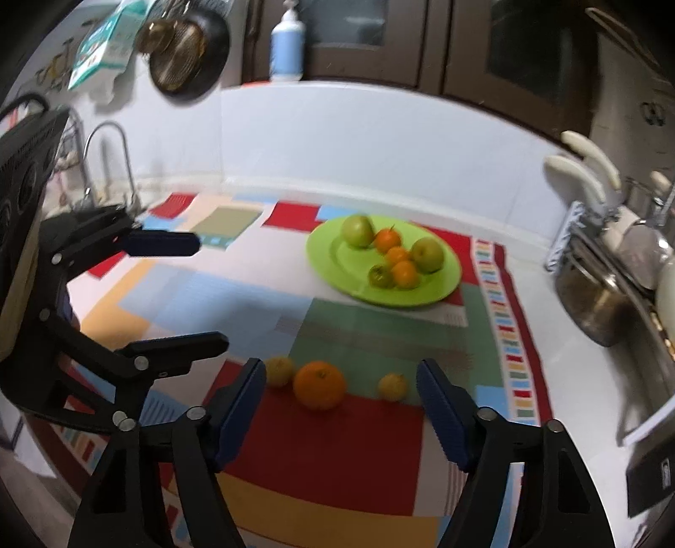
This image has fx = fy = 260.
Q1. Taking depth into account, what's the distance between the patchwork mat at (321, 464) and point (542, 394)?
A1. About 251 millimeters.

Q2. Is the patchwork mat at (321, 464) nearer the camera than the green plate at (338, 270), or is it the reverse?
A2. That would be the patchwork mat.

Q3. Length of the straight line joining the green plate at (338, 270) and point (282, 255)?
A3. It comes to 90 millimeters.

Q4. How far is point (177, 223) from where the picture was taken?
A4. Roughly 423 millimeters from the viewpoint.

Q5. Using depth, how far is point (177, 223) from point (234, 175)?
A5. Estimated: 157 millimeters.

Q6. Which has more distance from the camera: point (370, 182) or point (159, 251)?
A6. I'd go with point (370, 182).

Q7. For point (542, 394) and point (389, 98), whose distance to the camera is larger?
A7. Point (389, 98) is the farther one.

